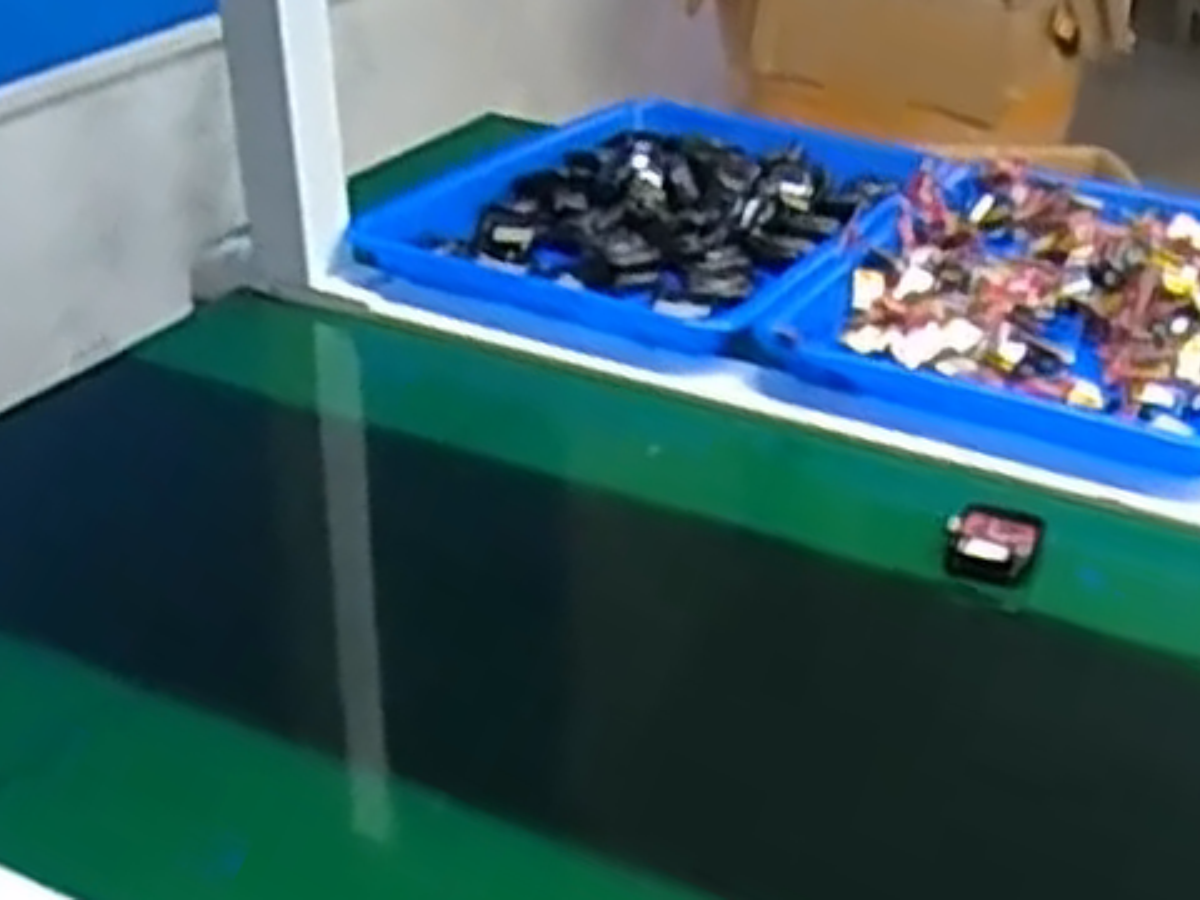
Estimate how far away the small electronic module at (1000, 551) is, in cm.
72.2
